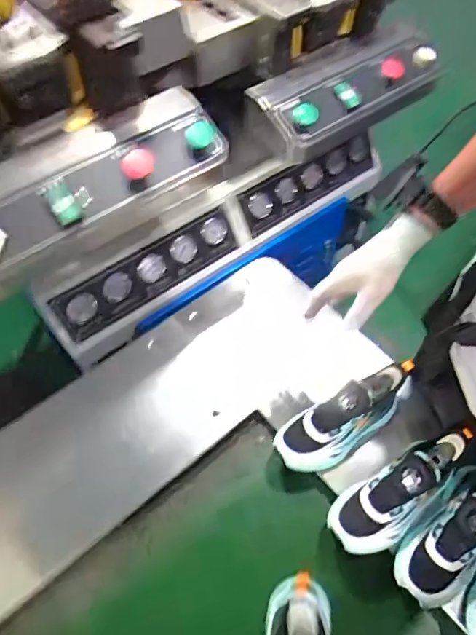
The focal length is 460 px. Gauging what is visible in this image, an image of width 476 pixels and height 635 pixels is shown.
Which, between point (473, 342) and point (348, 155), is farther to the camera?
point (348, 155)

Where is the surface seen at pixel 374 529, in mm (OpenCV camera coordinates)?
(185, 286, 617)

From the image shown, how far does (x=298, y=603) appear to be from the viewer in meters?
0.493

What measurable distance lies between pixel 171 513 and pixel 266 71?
0.836 m

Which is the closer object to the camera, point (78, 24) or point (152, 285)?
point (78, 24)

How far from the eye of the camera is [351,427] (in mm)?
672

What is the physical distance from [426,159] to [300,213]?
41.4 centimetres

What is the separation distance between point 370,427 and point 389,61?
721mm

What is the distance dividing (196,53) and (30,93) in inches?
12.18

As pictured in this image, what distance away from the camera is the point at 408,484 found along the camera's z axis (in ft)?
1.883

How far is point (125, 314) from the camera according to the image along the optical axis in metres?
0.955

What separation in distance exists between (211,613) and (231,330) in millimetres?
445

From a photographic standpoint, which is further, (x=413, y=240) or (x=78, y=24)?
(x=78, y=24)

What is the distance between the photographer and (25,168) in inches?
25.94

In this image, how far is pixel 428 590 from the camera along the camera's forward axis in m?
0.581

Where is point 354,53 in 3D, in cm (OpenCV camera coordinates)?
(23.7, -53.8, 92.8)

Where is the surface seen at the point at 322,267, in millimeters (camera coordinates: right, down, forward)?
(250, -147, 1341)

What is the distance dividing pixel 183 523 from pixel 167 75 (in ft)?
2.493

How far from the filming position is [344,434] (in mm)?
675

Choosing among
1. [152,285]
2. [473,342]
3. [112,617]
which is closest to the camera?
[473,342]

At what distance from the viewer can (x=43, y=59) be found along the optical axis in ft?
2.123

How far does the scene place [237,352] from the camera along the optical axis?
33.26 inches

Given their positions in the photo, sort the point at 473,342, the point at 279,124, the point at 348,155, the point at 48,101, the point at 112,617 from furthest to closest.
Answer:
the point at 348,155
the point at 279,124
the point at 48,101
the point at 112,617
the point at 473,342
